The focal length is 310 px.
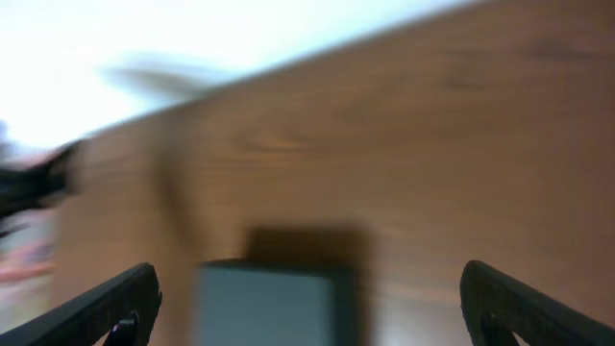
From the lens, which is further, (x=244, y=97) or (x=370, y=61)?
(x=244, y=97)

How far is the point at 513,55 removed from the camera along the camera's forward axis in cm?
34.1

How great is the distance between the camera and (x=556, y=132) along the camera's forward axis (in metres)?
0.314

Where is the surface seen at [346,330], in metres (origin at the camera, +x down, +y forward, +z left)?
(0.180, 0.353, -0.047)

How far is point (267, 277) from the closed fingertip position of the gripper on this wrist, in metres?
0.286

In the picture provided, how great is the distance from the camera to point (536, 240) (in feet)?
1.018

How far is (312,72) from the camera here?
467 mm

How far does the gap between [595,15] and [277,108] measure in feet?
1.261

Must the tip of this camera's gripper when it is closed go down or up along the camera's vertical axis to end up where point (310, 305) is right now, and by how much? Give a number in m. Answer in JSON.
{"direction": "down", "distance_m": 0.108}

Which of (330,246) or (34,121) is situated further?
(34,121)

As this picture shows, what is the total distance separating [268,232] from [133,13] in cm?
34.9

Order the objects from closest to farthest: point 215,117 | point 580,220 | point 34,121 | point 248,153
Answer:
point 580,220 → point 248,153 → point 215,117 → point 34,121

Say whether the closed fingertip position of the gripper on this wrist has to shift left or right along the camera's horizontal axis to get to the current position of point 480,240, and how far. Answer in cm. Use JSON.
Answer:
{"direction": "right", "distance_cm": 19.0}

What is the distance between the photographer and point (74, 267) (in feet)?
2.364

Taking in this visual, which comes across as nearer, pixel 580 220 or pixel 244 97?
pixel 580 220

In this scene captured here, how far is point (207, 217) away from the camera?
53.5 centimetres

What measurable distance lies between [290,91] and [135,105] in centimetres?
38.3

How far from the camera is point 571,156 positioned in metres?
0.306

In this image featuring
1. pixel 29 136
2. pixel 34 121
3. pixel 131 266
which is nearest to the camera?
pixel 131 266

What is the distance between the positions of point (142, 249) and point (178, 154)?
0.662ft

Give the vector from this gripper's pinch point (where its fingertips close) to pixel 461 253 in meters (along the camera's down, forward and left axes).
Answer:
(0.055, 0.247, -0.173)

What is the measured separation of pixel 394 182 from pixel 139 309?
341 mm

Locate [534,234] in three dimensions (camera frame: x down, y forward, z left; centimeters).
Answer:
(6.4, 31.2, -23.2)

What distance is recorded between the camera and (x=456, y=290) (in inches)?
13.34

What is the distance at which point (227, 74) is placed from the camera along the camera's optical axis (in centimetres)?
54.8

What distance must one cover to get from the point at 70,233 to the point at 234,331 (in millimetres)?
614

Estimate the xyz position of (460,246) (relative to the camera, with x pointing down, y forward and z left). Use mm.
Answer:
(83, 343, -172)
